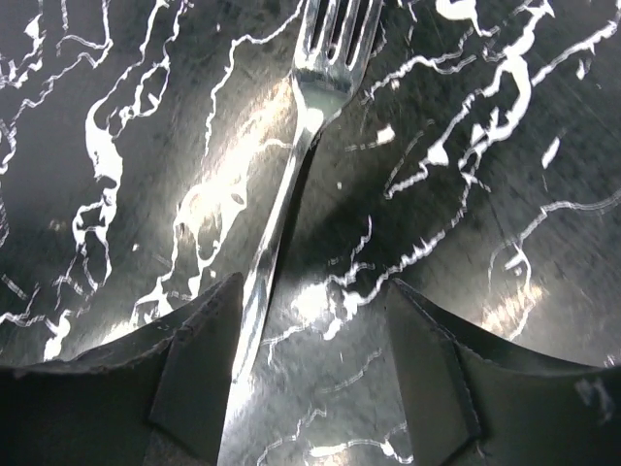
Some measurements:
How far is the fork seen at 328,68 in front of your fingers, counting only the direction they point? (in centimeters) 5.8
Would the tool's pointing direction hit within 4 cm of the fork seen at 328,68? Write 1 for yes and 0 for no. 0
